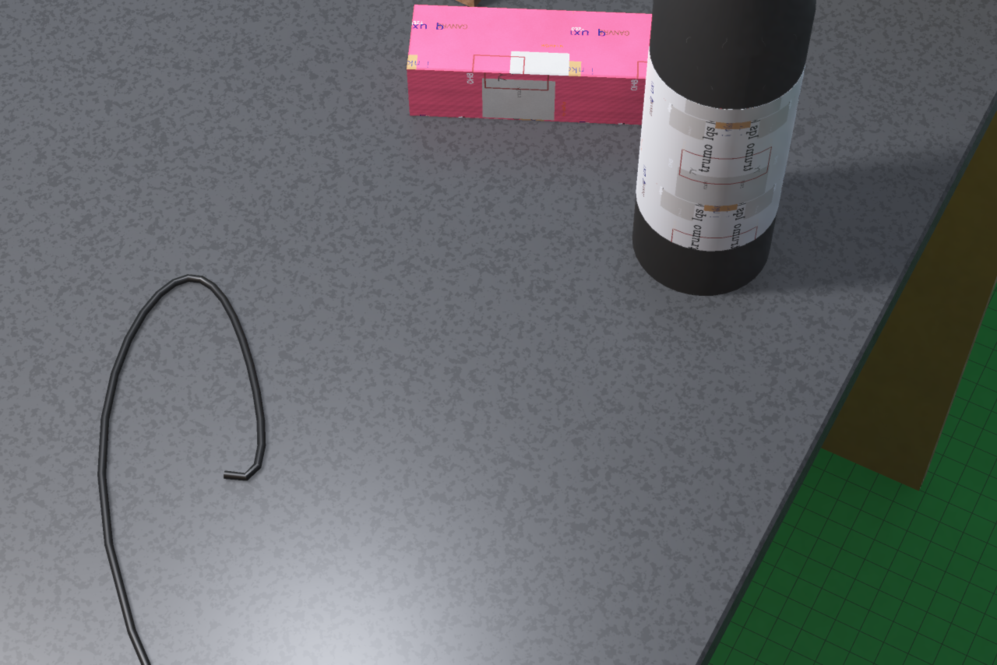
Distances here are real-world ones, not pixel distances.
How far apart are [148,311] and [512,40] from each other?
25.7 cm

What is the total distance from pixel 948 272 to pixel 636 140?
0.712 meters

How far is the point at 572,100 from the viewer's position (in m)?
1.053

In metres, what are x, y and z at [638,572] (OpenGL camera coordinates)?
(0.068, -0.117, -0.902)

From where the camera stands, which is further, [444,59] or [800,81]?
[444,59]

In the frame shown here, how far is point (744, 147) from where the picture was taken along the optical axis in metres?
0.898

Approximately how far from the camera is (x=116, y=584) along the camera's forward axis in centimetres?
89.5

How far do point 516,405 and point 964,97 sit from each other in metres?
0.338

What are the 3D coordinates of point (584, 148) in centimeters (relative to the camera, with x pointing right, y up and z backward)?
(4.9, 10.5, -105.7)

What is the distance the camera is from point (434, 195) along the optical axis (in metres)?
1.038

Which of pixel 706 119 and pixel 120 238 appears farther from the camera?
pixel 120 238

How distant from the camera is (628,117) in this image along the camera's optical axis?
1.062 meters

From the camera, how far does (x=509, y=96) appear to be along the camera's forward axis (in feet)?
3.453

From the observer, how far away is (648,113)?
91.8 cm

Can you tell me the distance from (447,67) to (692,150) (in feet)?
0.631

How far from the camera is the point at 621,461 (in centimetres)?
93.8

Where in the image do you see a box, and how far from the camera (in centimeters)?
(528, 64), 104.0 centimeters

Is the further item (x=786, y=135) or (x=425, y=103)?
(x=425, y=103)
